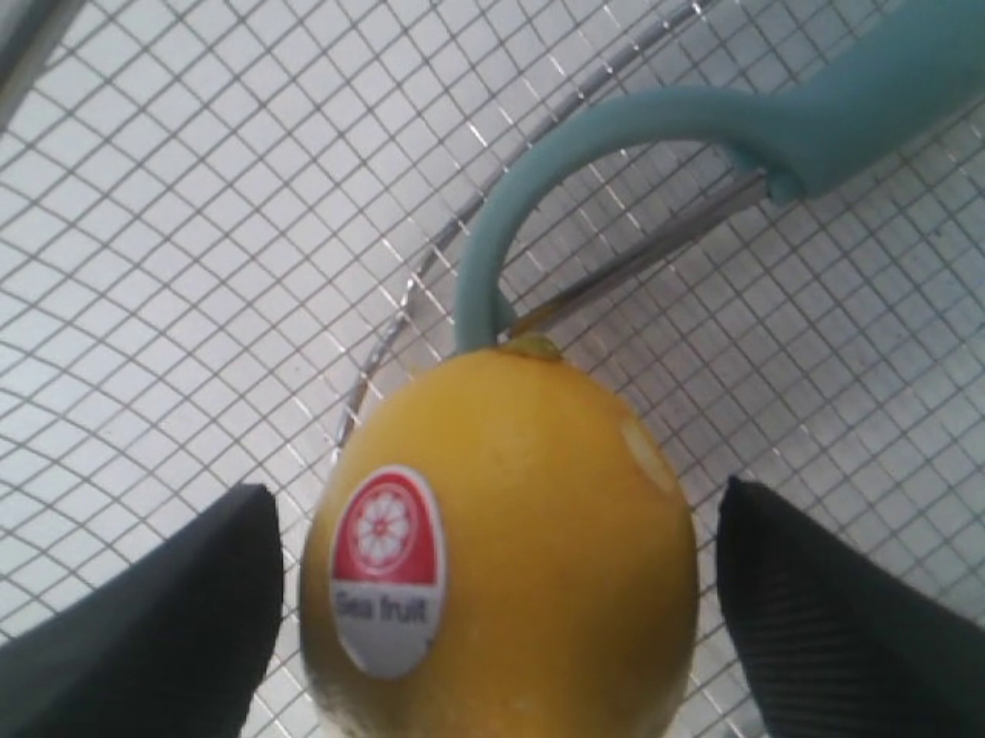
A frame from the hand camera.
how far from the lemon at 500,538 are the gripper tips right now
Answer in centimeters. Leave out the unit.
3.2

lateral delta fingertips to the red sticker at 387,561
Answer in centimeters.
left 1.4

